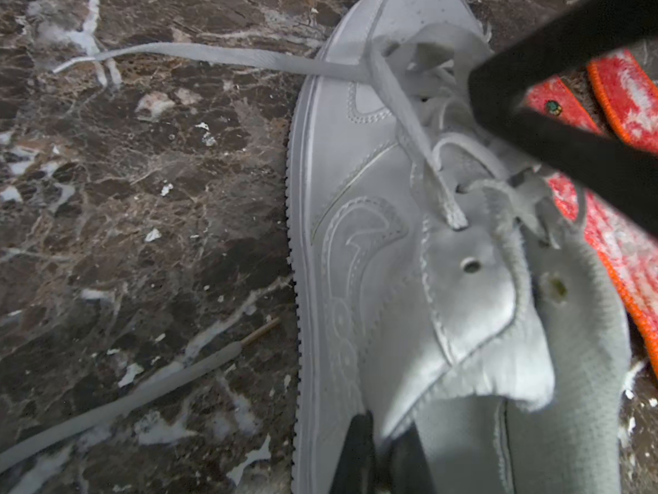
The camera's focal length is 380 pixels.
on the wrist cam picture how far up or down is the shoe located at <463, 321> from where the fingers aim
In m, please. Leave out the unit. Positive means up. Answer: 0.035
The shoe located at <463, 321> on the left side of the tool? Yes or no? Answer: No
Depth to the shoe located at <463, 321>, please. In m, please. Leave out the unit. Answer: 0.078
